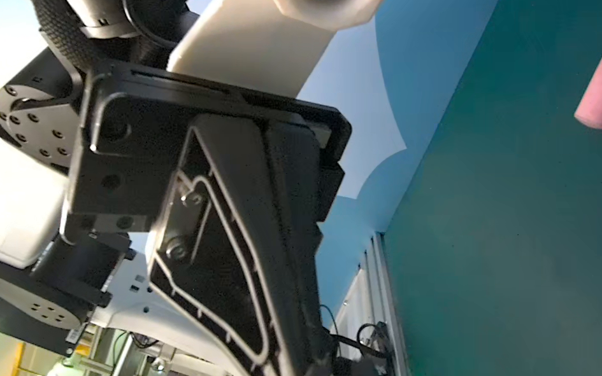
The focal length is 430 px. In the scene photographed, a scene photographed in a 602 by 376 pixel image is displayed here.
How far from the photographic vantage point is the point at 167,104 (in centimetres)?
13.4

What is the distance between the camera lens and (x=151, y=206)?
15.8 cm

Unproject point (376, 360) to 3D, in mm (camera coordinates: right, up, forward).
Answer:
(101, -202, 569)

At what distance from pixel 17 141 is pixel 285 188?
0.21m

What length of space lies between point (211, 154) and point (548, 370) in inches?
11.63

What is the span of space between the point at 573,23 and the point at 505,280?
0.814ft

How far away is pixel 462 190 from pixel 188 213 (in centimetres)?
44.0

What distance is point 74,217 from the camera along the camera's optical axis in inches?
6.24

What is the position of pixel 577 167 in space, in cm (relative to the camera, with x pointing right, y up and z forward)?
(22.6, 1.7, 33.1)

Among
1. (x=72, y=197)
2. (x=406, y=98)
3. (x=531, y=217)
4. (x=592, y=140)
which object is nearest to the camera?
(x=72, y=197)

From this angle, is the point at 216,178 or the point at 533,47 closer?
the point at 216,178

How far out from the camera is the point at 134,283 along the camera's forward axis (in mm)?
451

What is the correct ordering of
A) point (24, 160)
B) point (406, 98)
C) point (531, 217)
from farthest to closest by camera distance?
point (406, 98), point (531, 217), point (24, 160)

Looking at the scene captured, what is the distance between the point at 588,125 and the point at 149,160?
32.2 cm

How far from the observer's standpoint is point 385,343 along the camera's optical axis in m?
0.58

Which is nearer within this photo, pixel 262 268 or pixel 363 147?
pixel 262 268

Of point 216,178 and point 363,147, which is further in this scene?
point 363,147

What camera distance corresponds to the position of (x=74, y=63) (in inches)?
7.95

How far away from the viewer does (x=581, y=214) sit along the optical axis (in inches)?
12.24

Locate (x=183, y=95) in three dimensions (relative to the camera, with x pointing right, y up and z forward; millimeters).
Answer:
(-37, 29, 138)

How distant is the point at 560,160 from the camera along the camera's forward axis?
1.157ft

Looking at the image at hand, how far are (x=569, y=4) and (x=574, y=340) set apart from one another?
316 mm

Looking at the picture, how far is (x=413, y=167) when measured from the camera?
74.4 centimetres
